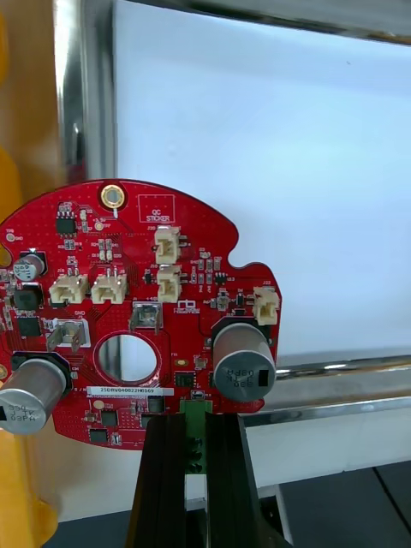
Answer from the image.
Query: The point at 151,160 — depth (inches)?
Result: 7.0 in
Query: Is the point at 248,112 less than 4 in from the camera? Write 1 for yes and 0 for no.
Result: 0
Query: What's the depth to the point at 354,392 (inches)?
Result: 9.6 in
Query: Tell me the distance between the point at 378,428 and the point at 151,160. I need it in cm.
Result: 30.7 cm
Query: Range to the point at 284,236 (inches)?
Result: 8.4 in
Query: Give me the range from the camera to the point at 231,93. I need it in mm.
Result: 176 mm
